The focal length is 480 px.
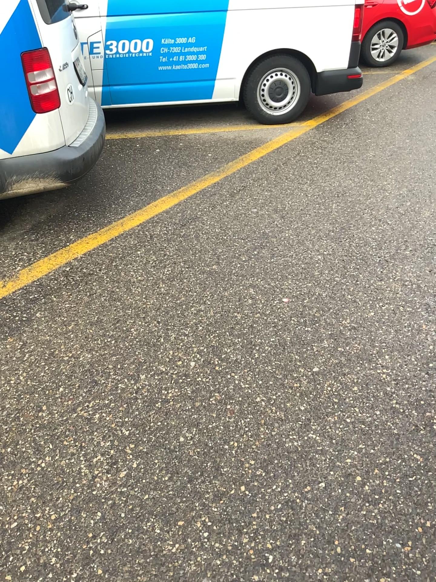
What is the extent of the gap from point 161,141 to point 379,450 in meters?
3.69

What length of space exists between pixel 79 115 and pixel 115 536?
241 centimetres

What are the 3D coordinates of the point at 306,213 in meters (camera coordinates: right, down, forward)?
(0.61, -0.48, 3.30)

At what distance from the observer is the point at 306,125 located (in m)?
4.96

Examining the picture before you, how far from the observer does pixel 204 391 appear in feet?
6.42

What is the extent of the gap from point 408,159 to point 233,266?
89.6 inches

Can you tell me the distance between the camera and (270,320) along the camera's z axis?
92.0 inches

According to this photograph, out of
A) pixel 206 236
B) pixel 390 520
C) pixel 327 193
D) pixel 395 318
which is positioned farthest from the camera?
pixel 327 193

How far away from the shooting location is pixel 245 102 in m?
4.89

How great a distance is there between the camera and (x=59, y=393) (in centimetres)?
196

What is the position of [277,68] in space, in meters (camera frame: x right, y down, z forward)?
(0.59, -2.13, 4.75)

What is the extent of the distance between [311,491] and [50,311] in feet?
5.00

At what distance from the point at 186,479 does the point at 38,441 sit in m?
0.57

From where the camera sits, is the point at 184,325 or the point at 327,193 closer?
the point at 184,325

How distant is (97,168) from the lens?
402cm

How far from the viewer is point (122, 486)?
1604 mm

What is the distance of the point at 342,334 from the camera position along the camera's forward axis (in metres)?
2.23

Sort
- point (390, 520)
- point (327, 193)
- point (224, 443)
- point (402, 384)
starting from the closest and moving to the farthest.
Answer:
point (390, 520) < point (224, 443) < point (402, 384) < point (327, 193)

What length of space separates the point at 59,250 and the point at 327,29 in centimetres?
352

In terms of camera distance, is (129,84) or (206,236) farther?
(129,84)

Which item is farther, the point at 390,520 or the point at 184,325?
the point at 184,325

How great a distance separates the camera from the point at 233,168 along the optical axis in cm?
402

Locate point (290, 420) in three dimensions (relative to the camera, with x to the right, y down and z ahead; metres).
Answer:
(0.28, 0.51, 1.82)
